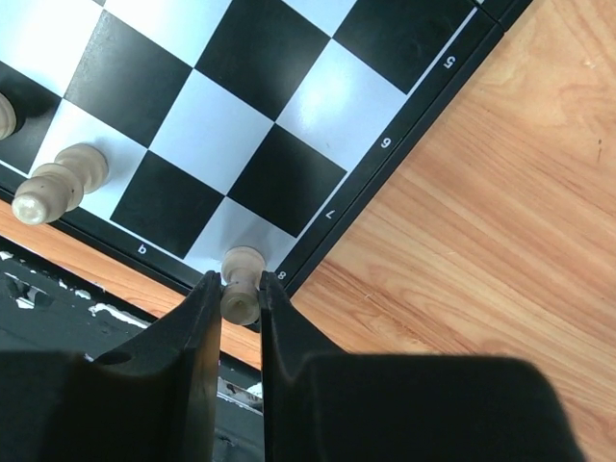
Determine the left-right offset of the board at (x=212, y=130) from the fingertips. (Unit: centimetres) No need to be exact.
Left by 1 cm.
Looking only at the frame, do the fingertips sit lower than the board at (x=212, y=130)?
Yes.
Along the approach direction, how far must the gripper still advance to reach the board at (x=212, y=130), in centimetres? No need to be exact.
3 cm.
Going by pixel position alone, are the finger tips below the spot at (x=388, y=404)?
No.
